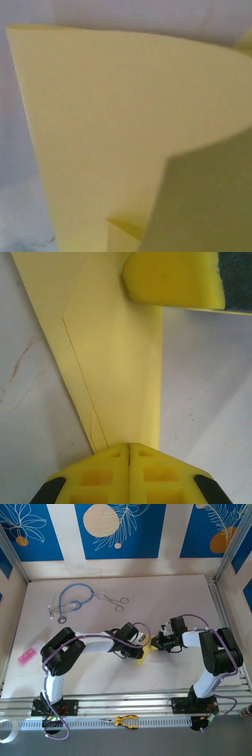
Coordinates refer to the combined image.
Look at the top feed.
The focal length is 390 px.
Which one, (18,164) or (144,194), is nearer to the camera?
(144,194)

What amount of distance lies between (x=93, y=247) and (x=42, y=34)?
0.05m

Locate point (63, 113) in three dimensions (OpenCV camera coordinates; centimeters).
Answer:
(-1.4, -0.3, 8.6)

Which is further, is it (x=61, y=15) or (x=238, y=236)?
(x=61, y=15)

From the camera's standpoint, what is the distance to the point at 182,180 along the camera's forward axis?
63 mm

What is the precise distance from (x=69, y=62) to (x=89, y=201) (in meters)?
0.03

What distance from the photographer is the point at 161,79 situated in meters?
0.06

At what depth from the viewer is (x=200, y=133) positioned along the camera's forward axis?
0.06 meters

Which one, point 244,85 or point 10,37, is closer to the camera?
point 244,85

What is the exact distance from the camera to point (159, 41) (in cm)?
6.2

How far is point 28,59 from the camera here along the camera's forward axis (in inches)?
3.52

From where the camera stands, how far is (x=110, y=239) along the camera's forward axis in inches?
3.18

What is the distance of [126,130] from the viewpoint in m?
0.07

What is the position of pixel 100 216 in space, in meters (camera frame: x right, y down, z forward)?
(-0.006, 0.021, 0.089)

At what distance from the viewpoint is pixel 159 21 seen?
0.07m

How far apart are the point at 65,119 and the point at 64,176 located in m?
0.02

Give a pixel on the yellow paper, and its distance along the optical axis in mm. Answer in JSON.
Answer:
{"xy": [140, 149], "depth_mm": 71}
